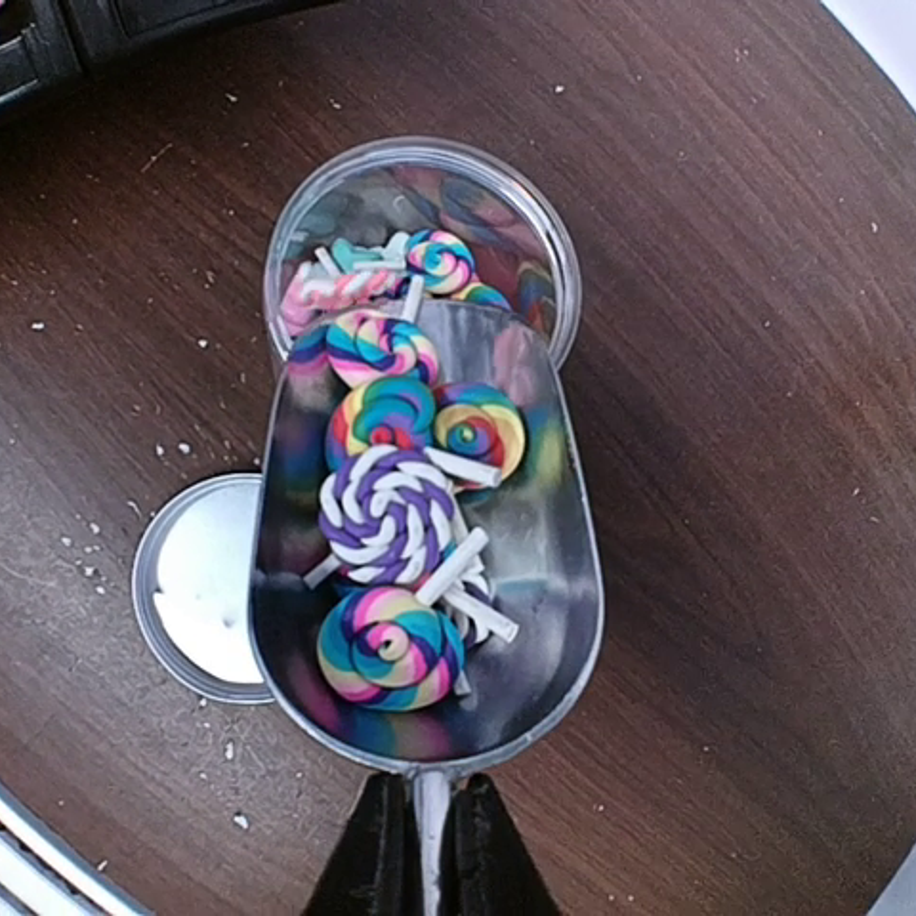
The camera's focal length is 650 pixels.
sideways move to the scoop - 0.022 m to the right
EE-frame vertical error the scoop - 0.019 m up
end effector approach distance the scoop - 0.037 m
